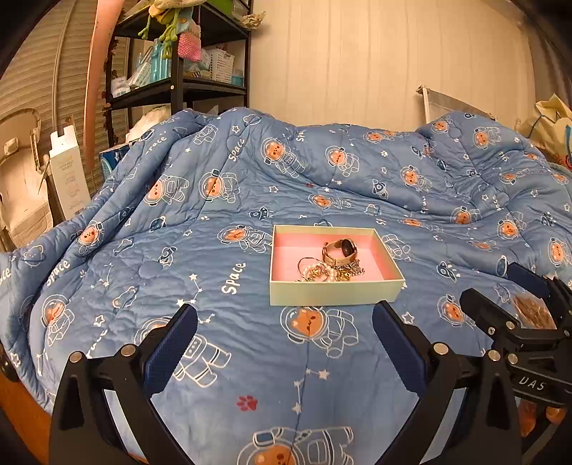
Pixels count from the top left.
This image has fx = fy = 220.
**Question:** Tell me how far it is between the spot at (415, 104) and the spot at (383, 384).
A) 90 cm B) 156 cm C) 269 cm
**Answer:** B

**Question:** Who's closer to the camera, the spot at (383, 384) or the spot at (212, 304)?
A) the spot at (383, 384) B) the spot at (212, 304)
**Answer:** A

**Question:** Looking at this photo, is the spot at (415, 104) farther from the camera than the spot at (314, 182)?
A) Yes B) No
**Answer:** A

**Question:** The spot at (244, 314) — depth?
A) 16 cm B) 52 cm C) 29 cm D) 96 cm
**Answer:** C

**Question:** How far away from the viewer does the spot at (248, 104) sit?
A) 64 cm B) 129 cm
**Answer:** B

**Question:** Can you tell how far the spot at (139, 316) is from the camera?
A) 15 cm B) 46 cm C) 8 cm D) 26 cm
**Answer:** D

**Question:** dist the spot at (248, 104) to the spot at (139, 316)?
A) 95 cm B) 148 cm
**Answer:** B

